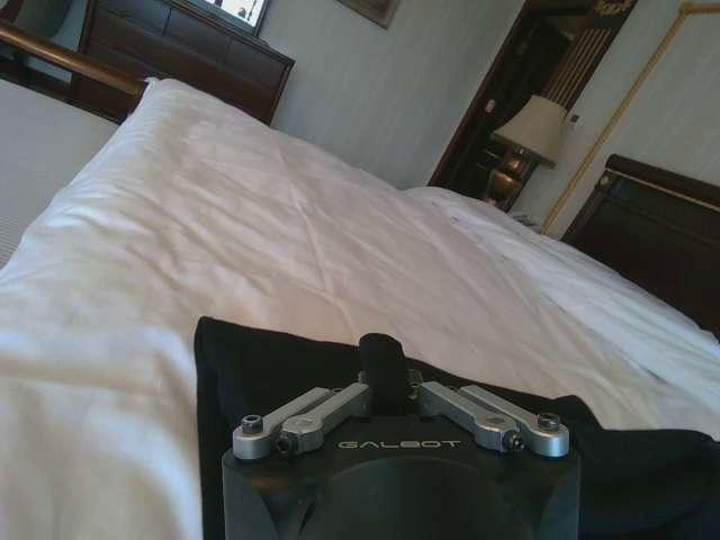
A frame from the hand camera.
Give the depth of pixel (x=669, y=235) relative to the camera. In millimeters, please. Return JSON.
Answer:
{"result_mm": 2009}
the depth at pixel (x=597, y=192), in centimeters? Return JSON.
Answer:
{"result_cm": 235.0}
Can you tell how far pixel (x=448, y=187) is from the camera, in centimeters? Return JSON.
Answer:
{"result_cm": 400.2}
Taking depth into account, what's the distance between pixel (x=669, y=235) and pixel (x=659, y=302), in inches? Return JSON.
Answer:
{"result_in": 15.3}
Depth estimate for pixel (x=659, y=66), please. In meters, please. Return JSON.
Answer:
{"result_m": 2.302}
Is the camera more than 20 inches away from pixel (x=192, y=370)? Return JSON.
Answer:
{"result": false}
